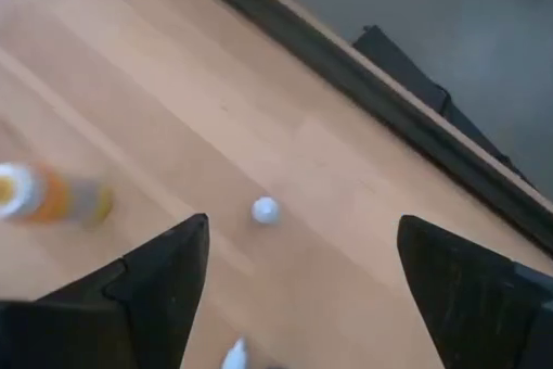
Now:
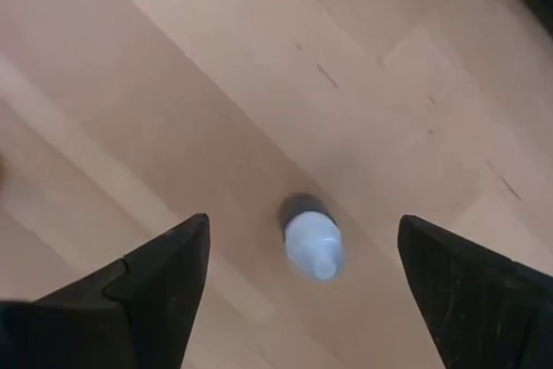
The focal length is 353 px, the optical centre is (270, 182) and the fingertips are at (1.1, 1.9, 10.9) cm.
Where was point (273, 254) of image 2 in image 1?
[252, 234]
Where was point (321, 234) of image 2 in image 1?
[277, 223]
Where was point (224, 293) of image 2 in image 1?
[225, 257]
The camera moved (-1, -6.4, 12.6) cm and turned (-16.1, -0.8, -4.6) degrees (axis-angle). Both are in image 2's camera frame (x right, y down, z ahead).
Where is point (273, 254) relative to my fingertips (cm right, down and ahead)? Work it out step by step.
In image 1: (252, 234)
Lens distortion: small
Corrected for the turn = (252, 234) rotated by (16.1, 0.8, 4.6) degrees = (257, 133)
Shift in y = 133 - 254 = -121 px
Pixels from centre = 133 - 182 = -49 px
Depth = (focal length * move down - pixels from centre * move ahead) / shift = (353 * (-6.4) - (-49) * 12.6) / (-121) = (-2259.2 - (-617.4)) / (-121) = -1641.8 / (-121) = 13.6 cm
Right of the camera = (x - centre x) * depth / focal length = (273 - 270) * 13.6 / 353 = 0.1 cm
Down from the camera = (y - centre y) * depth / focal length = (254 - 182) * 13.6 / 353 = 2.8 cm
From the fingertips = (right, down, depth) - fingertips = (0.1, 2.8, 13.6) - (1.1, 1.9, 10.9) = (-1.0, 0.9, 2.7) cm
Would closing now pinch that exact spot? no
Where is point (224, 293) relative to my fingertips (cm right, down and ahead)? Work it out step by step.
In image 1: (225, 257)
Lens distortion: small
Corrected for the turn = (225, 257) rotated by (16.1, 0.8, 4.6) degrees = (229, 153)
Shift in y = 153 - 293 = -140 px
Pixels from centre = 153 - 182 = -29 px
Depth = (focal length * move down - pixels from centre * move ahead) / shift = (353 * (-6.4) - (-29) * 12.6) / (-140) = (-2259.2 - (-365.4)) / (-140) = -1893.8 / (-140) = 13.5 cm
Right of the camera = (x - centre x) * depth / focal length = (224 - 270) * 13.5 / 353 = -1.8 cm
Down from the camera = (y - centre y) * depth / focal length = (293 - 182) * 13.5 / 353 = 4.2 cm
From the fingertips = (right, down, depth) - fingertips = (-1.8, 4.2, 13.5) - (1.1, 1.9, 10.9) = (-2.9, 2.3, 2.6) cm
Would closing now pinch that exact spot? no
